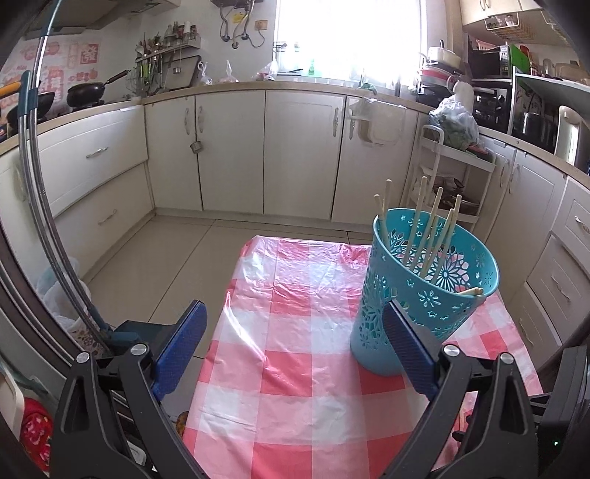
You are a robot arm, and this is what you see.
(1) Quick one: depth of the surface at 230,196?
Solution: ~1207 millimeters.
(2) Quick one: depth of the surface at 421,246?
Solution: ~226 millimeters.
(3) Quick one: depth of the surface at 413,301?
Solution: ~143 millimeters.
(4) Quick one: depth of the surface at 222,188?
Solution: ~1182 millimeters.
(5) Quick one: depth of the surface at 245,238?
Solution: ~1183 millimeters.
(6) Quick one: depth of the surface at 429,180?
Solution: ~833 millimeters.
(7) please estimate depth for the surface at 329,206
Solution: ~1184 millimeters.
